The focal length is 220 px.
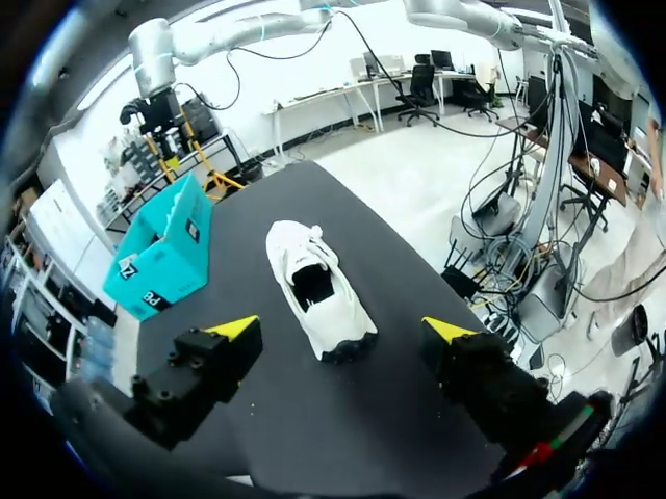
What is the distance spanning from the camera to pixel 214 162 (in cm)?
265.0

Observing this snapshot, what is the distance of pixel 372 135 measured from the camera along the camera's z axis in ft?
8.97

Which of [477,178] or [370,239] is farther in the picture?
[477,178]

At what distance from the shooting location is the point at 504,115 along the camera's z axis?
108.34 inches

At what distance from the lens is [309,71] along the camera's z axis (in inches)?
91.66

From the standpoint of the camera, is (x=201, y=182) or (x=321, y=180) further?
(x=201, y=182)

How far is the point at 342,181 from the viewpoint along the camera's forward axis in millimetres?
2057

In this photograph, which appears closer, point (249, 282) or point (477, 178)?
point (249, 282)

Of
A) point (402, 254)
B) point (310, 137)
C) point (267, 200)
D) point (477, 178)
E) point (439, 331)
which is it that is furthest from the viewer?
point (310, 137)

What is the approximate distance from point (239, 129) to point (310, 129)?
3.638 ft

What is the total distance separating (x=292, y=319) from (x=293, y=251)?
12.0cm

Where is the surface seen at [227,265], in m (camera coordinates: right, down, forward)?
(-0.256, 0.049, 0.461)

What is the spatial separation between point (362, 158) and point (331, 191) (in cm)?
195.1

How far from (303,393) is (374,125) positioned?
3.53 meters

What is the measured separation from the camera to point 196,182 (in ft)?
1.98

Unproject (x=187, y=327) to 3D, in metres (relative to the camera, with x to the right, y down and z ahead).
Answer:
(-0.319, 0.178, 0.360)

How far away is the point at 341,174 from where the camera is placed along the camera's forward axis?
84.75 inches

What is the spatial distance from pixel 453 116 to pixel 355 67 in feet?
5.89

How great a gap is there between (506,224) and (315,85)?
2946mm

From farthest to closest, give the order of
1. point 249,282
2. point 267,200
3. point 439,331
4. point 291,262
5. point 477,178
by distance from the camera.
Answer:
point 477,178 > point 267,200 > point 249,282 > point 291,262 > point 439,331

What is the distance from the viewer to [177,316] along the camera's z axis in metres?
0.39

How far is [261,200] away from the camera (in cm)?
62.5

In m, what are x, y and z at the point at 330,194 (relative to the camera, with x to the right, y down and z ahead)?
(-0.019, -0.126, 0.550)
